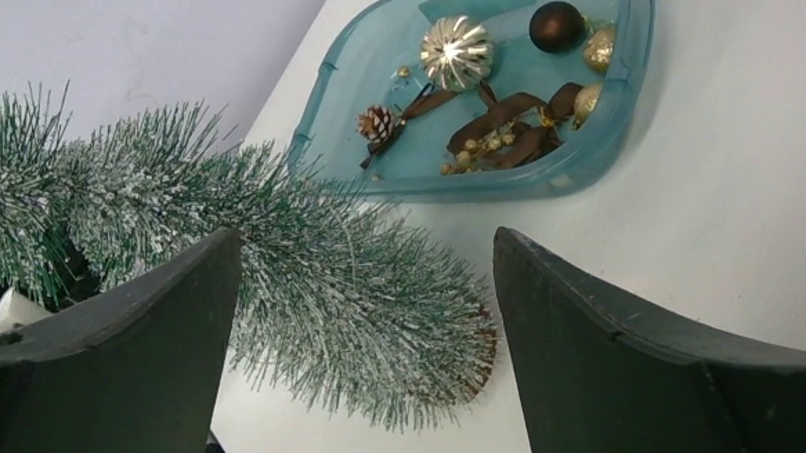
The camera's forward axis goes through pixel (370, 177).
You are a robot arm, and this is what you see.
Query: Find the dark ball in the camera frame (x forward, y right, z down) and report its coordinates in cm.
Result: (48.2, 17.0, -13.4)
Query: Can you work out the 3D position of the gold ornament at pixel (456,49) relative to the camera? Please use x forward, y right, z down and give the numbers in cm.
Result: (52.3, 8.4, -12.4)
